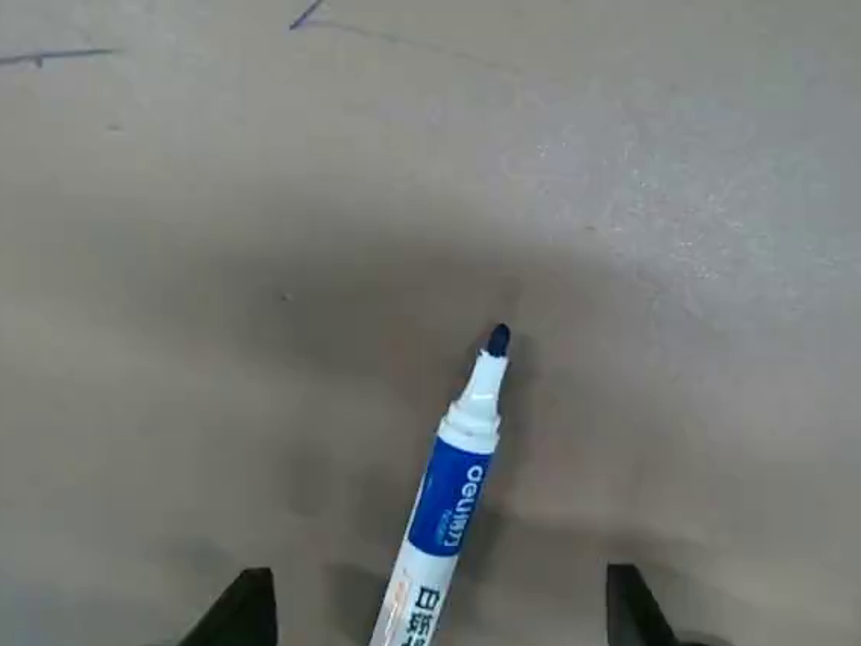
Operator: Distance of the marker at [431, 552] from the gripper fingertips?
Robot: 14mm
